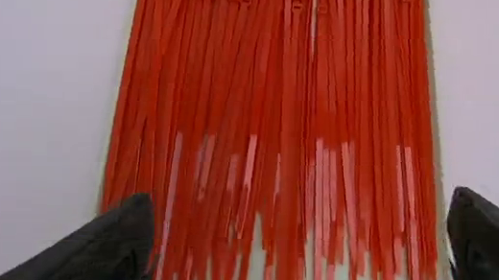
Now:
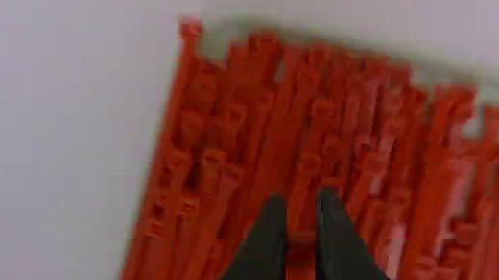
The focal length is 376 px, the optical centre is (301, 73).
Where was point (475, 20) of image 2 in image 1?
out of view
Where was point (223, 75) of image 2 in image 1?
out of view
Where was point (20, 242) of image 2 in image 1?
[68, 4]
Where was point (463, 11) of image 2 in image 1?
out of view
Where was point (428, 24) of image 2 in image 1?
out of view
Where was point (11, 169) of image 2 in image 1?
out of view
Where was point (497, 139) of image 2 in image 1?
out of view
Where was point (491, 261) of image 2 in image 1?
out of view
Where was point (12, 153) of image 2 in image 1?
out of view
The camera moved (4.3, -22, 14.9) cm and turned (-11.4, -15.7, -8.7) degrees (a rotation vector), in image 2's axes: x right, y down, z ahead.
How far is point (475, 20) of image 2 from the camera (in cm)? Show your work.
Same point in image 1: out of view, so can't triangulate
Estimated depth: about 18.0 cm
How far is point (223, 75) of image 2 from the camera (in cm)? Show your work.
Same point in image 1: out of view, so can't triangulate
Estimated depth: about 17.2 cm
